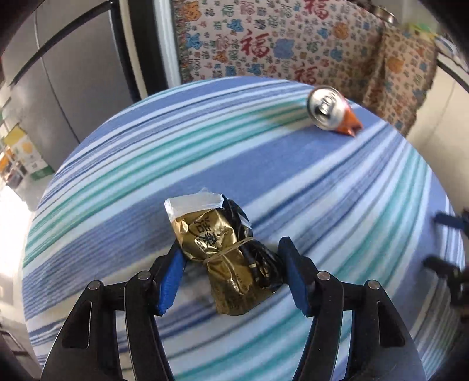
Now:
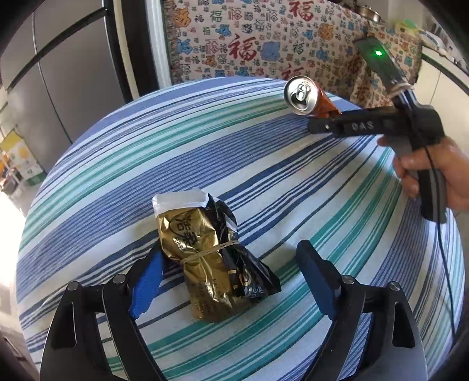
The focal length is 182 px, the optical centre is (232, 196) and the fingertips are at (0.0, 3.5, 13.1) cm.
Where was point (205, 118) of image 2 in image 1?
[219, 128]
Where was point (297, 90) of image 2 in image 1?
[322, 101]
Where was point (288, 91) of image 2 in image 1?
[311, 102]
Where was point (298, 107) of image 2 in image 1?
[320, 120]
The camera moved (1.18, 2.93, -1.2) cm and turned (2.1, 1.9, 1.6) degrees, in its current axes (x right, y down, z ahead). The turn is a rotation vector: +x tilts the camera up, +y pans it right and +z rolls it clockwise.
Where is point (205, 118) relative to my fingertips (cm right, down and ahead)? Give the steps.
In image 1: (219, 128)
Lens distortion: too large to triangulate
Depth by eye ≈ 24.2 cm
Right of the camera ≈ -3.8 cm
Down from the camera ≈ -11.1 cm
From the fingertips = (right, down, depth) - fingertips = (-3.8, -11.1, 24.2) - (0.0, 3.5, 13.1) = (-3.8, -14.6, 11.1) cm
Is that point where the fingertips would close? no
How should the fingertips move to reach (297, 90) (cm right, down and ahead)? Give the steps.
In image 1: (322, 101)
Lens distortion: too large to triangulate
Depth by eye ≈ 18.6 cm
Right of the camera ≈ 8.1 cm
Down from the camera ≈ -13.1 cm
From the fingertips = (right, down, depth) - fingertips = (8.1, -13.1, 18.6) - (0.0, 3.5, 13.1) = (8.1, -16.6, 5.5) cm
Is that point where the fingertips would close? no
